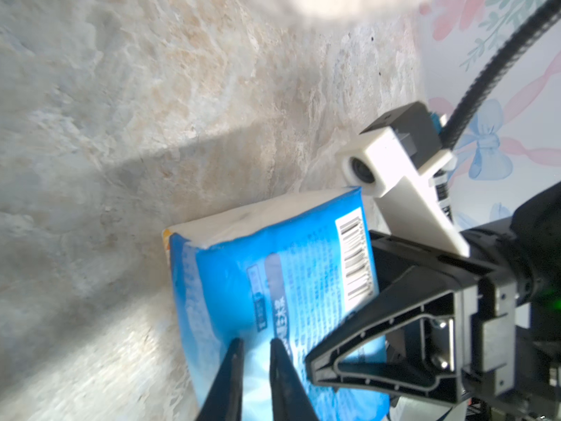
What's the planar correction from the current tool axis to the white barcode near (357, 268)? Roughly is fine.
48 millimetres right; 14 millimetres up
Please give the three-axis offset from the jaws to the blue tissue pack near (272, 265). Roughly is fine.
6 millimetres right; 30 millimetres up; 12 millimetres forward
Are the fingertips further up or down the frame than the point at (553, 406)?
Up
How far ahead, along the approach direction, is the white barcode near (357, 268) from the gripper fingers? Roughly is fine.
About 29 millimetres
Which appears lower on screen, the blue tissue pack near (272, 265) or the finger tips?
The finger tips
